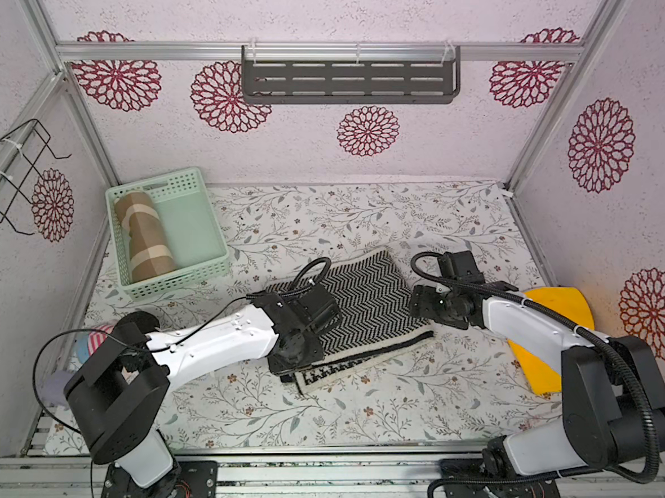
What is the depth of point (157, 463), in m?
0.613
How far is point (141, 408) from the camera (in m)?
0.436
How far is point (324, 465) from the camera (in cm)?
78.7
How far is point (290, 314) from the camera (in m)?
0.619
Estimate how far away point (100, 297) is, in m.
1.006
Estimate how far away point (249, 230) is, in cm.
113.7
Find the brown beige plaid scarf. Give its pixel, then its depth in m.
(150, 254), 1.003 m
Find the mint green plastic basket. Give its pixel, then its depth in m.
(165, 233), 1.160 m
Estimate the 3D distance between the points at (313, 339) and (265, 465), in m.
0.255
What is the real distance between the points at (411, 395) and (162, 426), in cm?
50.3
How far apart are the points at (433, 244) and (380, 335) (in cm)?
32.2
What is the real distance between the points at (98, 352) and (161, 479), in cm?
29.9
